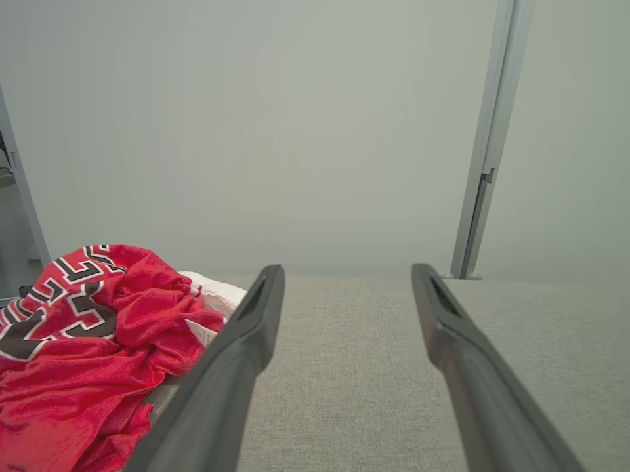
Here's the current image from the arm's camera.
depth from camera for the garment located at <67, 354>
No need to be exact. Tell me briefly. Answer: In this image, the depth of the garment located at <67, 354> is roughly 25 cm.
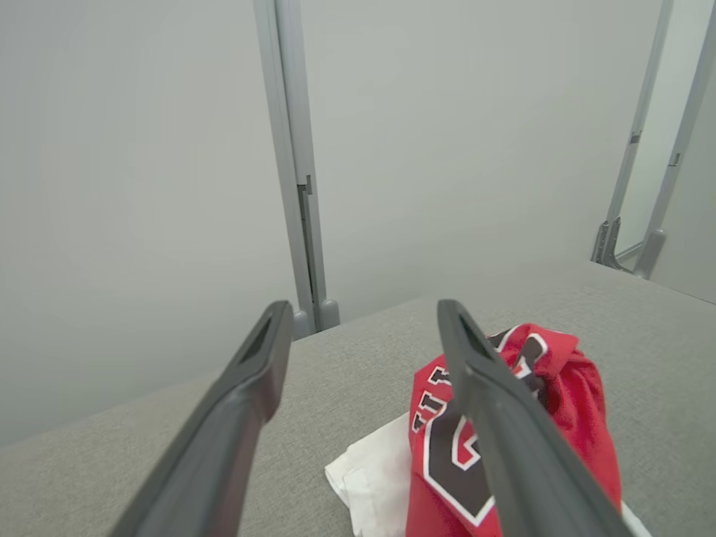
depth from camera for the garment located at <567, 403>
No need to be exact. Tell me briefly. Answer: In this image, the depth of the garment located at <567, 403> is roughly 17 cm.
